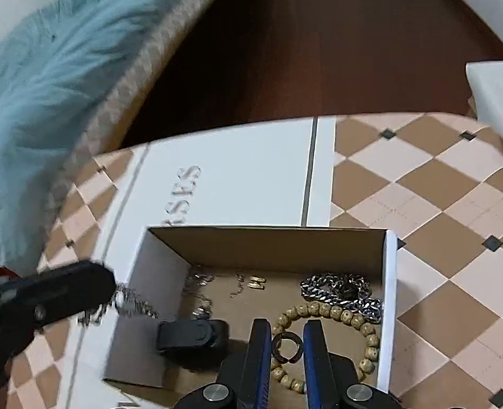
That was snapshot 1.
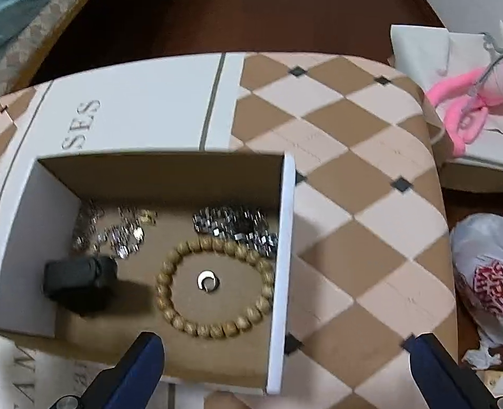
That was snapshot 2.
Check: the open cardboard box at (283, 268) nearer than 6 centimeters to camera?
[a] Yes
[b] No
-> b
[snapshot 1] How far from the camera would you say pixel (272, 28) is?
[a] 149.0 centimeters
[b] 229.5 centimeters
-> a
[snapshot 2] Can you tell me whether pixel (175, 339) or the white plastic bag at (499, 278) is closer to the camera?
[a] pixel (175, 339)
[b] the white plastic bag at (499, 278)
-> a
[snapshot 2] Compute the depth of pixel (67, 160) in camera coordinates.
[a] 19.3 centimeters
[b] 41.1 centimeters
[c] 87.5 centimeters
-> a
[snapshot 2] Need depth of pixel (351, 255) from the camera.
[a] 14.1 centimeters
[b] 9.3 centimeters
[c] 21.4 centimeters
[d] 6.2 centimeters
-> c
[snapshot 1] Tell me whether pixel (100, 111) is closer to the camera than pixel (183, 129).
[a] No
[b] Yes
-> b
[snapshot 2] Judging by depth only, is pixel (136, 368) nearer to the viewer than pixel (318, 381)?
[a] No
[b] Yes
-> b
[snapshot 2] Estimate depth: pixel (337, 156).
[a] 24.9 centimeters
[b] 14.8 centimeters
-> a
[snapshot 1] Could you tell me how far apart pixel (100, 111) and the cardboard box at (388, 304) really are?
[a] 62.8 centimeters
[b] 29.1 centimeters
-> a
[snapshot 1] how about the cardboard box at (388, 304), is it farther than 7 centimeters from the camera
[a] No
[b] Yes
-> b
